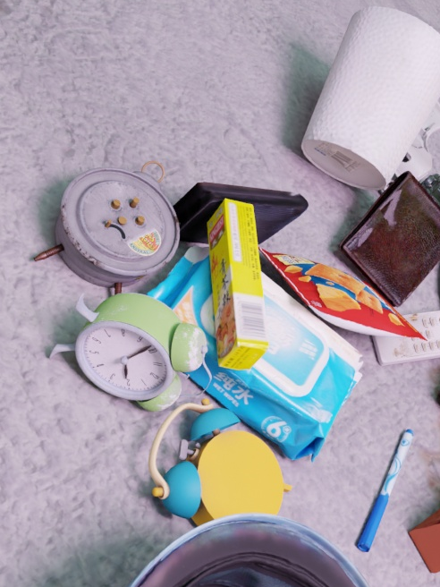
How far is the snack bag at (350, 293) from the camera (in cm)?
80.9
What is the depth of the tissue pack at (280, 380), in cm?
73.3
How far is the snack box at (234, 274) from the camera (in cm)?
69.0
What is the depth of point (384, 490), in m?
0.775
